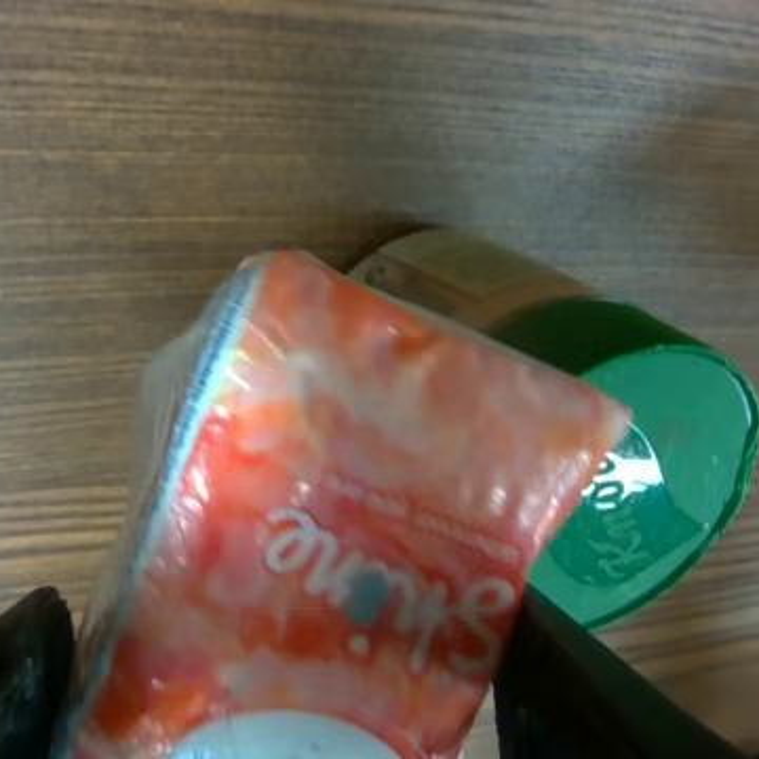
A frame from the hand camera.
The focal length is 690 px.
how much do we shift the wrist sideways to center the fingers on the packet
right 1.0 centimetres
